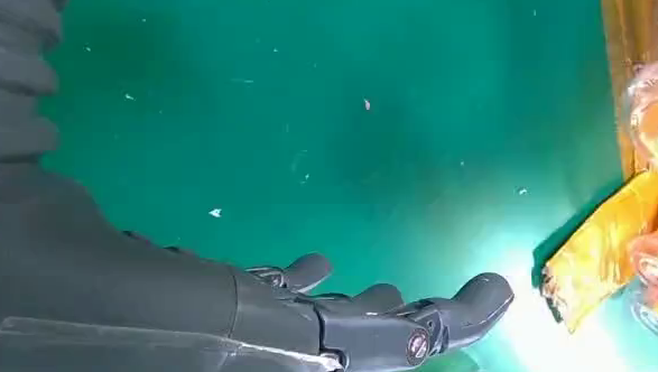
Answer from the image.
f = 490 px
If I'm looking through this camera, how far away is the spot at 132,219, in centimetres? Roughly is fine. 22 cm
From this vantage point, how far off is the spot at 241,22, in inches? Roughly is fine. 8 in
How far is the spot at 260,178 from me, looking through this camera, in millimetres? 240 mm
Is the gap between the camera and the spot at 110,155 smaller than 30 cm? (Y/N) Y
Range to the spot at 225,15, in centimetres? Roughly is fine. 20 cm
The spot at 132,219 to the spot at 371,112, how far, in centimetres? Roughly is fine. 12 cm
